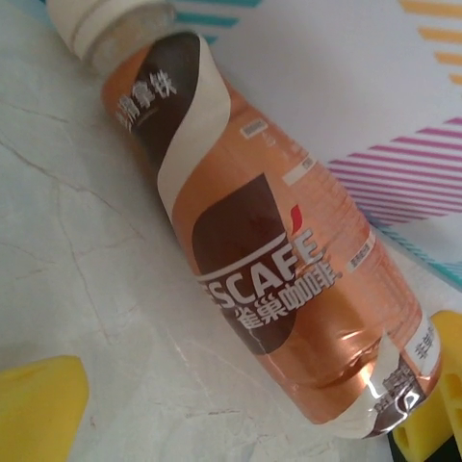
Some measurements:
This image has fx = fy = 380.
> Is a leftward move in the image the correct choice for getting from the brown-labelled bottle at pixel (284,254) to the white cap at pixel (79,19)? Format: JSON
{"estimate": "yes"}
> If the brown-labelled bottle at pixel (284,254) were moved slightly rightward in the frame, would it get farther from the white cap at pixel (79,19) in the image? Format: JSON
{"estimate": "yes"}
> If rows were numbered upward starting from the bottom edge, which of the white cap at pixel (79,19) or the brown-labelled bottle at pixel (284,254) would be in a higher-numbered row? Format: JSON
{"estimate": "the white cap"}
